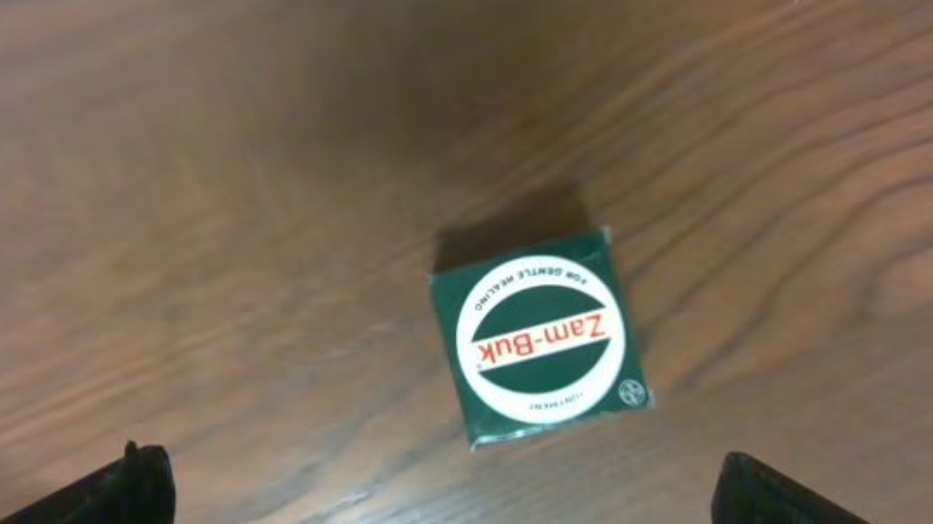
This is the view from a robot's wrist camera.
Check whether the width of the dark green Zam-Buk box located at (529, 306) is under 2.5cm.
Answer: Nope
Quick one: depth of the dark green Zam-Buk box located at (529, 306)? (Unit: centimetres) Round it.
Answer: Maybe 19cm.
